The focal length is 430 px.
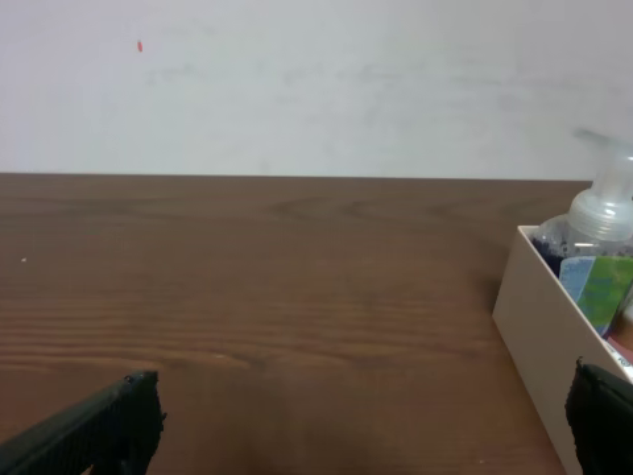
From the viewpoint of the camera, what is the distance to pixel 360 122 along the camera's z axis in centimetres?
57.9

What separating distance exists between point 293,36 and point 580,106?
40.3 centimetres

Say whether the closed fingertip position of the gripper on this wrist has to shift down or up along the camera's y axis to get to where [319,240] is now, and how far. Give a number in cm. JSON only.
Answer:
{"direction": "up", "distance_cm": 3.0}

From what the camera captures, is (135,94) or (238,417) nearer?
(238,417)

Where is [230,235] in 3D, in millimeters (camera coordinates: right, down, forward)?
(-93, -2, 480)

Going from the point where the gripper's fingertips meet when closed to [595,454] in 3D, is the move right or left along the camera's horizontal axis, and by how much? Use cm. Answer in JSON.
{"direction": "right", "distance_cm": 4.1}

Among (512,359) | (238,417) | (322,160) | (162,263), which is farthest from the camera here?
(322,160)

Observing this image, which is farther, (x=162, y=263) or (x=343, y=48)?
(x=343, y=48)

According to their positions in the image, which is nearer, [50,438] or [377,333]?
[50,438]

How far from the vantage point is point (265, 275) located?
41.7cm

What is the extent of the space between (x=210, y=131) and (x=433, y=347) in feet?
1.361

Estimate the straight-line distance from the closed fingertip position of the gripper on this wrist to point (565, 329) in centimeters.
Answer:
20.5

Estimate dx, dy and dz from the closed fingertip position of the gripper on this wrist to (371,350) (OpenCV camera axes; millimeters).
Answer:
(35, 54, 237)

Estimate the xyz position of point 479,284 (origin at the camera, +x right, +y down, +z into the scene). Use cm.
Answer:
(15.8, 4.5, 40.3)

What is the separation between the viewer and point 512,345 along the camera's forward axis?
0.320m

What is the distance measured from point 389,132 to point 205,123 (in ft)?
0.812

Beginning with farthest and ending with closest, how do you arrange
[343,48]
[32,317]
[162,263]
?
1. [343,48]
2. [162,263]
3. [32,317]

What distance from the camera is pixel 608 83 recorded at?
54.6cm

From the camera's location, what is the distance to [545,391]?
266mm

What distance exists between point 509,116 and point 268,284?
1.354 feet

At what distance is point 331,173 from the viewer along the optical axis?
618 mm

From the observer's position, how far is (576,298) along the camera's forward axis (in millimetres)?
290

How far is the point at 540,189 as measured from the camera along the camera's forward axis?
59.4 centimetres

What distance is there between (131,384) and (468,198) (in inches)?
21.39

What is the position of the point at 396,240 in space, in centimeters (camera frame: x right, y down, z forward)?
(8.9, 0.4, 47.0)

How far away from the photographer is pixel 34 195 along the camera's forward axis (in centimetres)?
55.9

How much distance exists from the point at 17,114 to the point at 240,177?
285 mm
